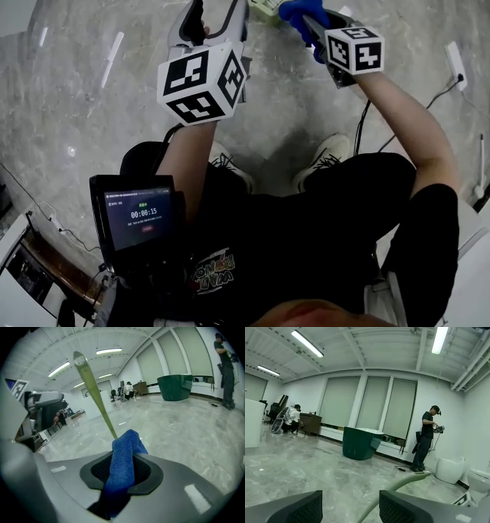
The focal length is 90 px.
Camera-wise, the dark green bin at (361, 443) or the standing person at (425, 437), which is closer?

The dark green bin.

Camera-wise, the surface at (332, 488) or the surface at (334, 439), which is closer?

The surface at (332, 488).

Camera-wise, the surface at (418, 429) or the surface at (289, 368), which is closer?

The surface at (418, 429).

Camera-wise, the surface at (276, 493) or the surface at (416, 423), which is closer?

The surface at (276, 493).

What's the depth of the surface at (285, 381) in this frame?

Roughly 527 cm.

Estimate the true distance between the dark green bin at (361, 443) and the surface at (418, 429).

Roughly 198 cm.

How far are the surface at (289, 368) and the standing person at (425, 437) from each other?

Roughly 667 cm.

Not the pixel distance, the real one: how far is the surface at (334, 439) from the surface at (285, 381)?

Roughly 631 cm.

